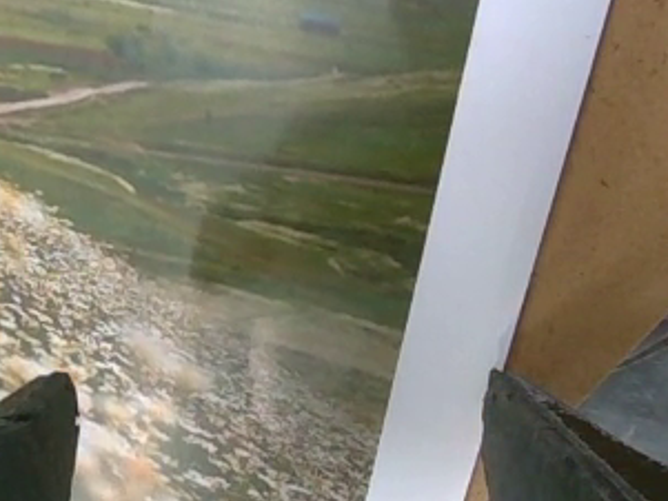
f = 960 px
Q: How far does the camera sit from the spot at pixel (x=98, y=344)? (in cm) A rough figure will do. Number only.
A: 18
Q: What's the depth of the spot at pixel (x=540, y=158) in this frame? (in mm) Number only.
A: 143
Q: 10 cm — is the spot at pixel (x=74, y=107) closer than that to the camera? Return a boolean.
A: False
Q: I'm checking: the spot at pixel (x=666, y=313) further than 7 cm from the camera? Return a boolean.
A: True
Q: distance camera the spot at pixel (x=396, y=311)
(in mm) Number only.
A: 157
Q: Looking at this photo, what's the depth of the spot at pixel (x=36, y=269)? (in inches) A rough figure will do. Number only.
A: 7
